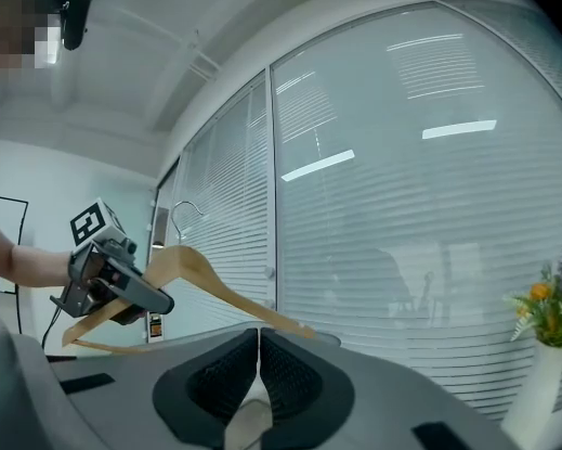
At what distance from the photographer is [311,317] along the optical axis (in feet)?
1.28

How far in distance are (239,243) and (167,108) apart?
2.68 m

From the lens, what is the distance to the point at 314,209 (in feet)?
1.53

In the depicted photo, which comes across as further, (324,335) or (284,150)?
(284,150)

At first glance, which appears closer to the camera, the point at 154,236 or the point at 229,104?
the point at 229,104

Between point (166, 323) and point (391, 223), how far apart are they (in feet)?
4.89

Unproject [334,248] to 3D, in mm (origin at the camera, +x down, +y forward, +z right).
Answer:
(59, 407, 136)

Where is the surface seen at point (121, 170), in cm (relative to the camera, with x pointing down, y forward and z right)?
(-82.2, 161.2, -213.4)

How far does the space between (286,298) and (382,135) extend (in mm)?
531

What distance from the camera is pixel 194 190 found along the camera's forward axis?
3.421 feet

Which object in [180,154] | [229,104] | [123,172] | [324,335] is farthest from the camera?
[123,172]

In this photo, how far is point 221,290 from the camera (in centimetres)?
20.2

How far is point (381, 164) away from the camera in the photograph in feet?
1.26

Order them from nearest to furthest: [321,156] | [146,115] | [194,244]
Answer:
[321,156] < [194,244] < [146,115]

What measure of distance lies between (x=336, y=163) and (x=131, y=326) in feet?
7.99

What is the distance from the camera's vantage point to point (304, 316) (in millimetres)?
400

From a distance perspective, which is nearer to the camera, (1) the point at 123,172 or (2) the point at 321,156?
(2) the point at 321,156

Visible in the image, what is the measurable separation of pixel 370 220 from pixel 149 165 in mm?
2780

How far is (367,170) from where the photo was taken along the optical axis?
40.1 centimetres

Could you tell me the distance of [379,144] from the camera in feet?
1.29

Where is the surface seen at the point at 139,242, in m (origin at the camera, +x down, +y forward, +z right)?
(0.170, 1.558, -1.719)

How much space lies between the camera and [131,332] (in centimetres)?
119.1

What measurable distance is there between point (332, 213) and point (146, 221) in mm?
2222
